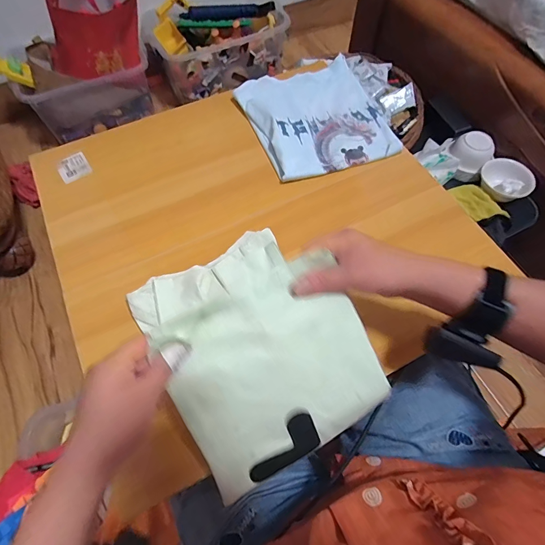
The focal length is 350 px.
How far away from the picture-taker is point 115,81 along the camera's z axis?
118.5 centimetres

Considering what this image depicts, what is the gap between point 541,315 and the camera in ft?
1.07

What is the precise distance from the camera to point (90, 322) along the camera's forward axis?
48.5 cm

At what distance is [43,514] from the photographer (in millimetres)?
254

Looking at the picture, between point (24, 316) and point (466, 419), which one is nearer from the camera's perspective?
point (466, 419)

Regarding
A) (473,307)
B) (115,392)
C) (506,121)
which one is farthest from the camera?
(506,121)

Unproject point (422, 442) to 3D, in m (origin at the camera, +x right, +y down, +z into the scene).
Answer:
(0.186, 0.212, 0.438)

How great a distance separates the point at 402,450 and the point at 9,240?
1.10 metres

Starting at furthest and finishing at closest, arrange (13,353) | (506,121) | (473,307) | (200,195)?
1. (13,353)
2. (506,121)
3. (200,195)
4. (473,307)

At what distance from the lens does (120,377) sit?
0.30 meters

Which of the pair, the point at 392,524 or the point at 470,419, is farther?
the point at 470,419

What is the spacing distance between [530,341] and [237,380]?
289 mm

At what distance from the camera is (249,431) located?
36.4 centimetres

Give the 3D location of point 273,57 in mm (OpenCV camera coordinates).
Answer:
(3, -847, 1391)

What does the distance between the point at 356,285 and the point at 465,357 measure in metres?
0.14

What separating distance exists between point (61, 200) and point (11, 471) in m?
0.45

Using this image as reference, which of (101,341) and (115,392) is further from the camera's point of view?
(101,341)

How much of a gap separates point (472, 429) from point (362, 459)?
6.02 inches

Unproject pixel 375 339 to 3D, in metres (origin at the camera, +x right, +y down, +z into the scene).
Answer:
(0.137, 0.089, 0.468)

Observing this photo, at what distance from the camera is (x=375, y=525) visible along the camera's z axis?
31.2 cm

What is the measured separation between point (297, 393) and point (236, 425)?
0.230ft

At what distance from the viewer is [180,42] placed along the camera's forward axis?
1309mm

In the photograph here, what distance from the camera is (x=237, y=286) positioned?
491 mm
